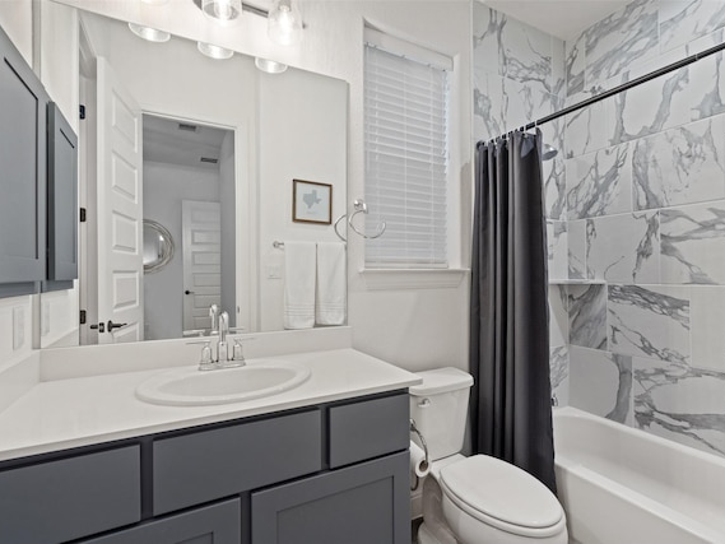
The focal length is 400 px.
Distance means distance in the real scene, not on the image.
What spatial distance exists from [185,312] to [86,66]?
2.90ft

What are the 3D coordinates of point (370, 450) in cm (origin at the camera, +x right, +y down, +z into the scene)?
(2, 53, 119)

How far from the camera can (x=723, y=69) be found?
1.70 m

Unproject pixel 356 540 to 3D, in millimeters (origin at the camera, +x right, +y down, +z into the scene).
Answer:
(-18, 792, 1168)

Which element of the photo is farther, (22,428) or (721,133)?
(721,133)

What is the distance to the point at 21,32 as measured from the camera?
46.0 inches

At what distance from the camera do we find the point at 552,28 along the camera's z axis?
7.71ft

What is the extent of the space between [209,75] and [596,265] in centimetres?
217

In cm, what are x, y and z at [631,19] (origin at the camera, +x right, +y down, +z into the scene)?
(145, -136, 209)

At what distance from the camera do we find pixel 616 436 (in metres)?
2.04

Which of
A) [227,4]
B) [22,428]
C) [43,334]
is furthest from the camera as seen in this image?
[227,4]

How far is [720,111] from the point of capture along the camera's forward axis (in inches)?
67.2

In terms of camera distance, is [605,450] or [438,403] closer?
[438,403]

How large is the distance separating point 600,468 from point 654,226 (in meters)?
1.29

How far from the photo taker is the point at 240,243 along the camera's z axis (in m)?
1.58

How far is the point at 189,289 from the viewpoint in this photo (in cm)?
150

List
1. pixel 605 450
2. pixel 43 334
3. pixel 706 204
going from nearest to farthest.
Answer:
pixel 43 334
pixel 706 204
pixel 605 450

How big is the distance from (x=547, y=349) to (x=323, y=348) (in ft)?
3.22

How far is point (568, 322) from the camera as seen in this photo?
2.39 meters

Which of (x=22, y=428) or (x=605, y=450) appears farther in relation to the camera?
(x=605, y=450)

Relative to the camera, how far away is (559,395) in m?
2.35

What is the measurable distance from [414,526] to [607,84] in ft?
8.38

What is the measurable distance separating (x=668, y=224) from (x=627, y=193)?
0.27 meters
